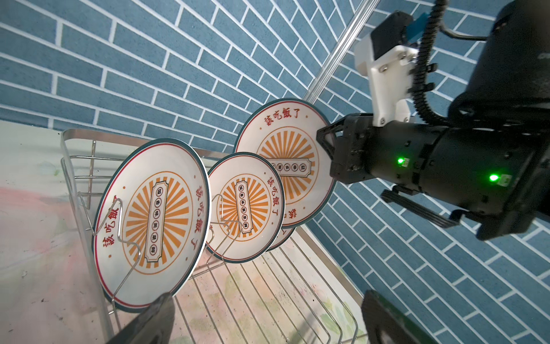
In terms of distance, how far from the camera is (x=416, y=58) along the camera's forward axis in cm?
15.6

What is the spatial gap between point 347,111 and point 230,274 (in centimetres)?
61.3

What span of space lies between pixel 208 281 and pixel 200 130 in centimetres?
40.9

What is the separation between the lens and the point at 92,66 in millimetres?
358

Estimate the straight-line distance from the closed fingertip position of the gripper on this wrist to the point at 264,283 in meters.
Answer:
0.312

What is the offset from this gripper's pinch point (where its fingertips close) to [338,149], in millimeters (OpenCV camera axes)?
(72, -87, 99)

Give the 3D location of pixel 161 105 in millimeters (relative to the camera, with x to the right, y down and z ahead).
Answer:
(-258, -188, 467)

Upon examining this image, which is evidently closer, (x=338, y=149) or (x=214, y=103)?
(x=338, y=149)

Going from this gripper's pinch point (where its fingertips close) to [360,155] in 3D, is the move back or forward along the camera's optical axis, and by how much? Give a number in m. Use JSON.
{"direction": "forward", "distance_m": 0.091}

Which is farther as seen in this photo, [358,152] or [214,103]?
[214,103]

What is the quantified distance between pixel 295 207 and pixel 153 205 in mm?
200

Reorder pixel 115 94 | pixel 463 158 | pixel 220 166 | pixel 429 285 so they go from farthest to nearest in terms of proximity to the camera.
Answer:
1. pixel 429 285
2. pixel 115 94
3. pixel 220 166
4. pixel 463 158

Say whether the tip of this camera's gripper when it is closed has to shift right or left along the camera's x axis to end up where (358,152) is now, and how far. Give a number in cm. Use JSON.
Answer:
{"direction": "right", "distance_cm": 8.7}

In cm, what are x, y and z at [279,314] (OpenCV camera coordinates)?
(2.1, 21.1, 34.7)

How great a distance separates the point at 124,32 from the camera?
35.4 cm

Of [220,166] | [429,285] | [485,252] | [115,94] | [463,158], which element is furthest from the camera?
[429,285]

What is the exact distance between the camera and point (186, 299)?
280 mm

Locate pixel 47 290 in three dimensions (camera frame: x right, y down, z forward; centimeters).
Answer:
(-23.8, 10.2, 20.7)

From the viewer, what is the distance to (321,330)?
0.373 meters

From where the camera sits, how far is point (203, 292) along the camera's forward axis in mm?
300

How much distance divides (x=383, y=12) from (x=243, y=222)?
0.751m

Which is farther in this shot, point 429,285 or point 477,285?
point 429,285

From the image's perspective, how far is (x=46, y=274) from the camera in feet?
0.709

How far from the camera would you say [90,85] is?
1.227ft

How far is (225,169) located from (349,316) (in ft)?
1.385

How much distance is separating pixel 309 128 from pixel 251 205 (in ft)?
0.510

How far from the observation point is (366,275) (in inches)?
24.05
